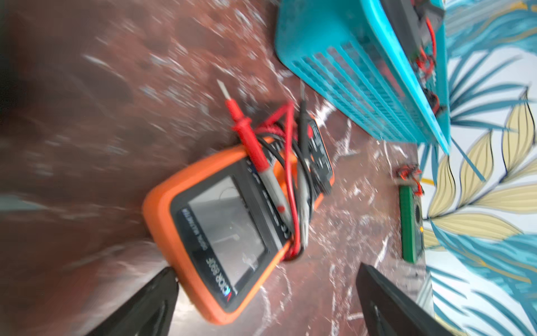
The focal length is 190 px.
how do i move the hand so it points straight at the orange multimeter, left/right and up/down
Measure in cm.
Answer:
Left: 2.6 centimetres and up: 1.0 centimetres.
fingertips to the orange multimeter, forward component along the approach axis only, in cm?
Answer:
1.6 centimetres.
